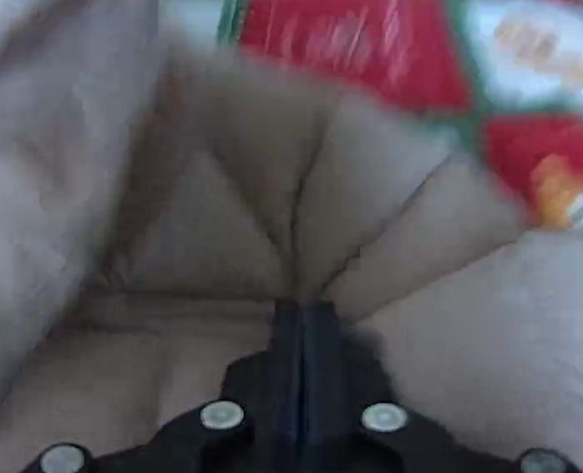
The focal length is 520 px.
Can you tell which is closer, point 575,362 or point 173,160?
point 575,362

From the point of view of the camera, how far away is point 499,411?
0.099 meters

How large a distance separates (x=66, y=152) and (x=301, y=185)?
0.216 ft

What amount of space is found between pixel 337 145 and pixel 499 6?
164mm

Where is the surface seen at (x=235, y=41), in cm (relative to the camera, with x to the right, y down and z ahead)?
(-2.7, -9.1, 22.7)

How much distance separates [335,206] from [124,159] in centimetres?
5.8

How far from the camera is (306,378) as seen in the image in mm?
93

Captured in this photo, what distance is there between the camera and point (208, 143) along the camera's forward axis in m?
0.146

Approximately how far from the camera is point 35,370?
12.2 centimetres

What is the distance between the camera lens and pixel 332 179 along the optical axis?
14.3cm

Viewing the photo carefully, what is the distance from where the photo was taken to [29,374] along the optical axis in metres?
0.121

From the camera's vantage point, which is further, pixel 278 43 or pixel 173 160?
pixel 278 43

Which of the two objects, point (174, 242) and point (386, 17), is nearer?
point (174, 242)

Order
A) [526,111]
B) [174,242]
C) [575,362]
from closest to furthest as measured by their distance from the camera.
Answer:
[575,362] < [174,242] < [526,111]

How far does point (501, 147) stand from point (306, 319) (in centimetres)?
12.2

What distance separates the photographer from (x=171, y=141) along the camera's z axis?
14.0cm

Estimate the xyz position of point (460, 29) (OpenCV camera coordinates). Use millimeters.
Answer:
(83, -100, 227)

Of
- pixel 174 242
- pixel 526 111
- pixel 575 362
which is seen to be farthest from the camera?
pixel 526 111

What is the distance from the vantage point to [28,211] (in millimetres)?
105

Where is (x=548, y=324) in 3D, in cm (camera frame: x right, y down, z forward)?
(5.9, 2.2, 10.7)

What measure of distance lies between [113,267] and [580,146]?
18.2cm

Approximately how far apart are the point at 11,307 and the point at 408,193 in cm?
10.6

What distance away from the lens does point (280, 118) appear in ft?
0.492
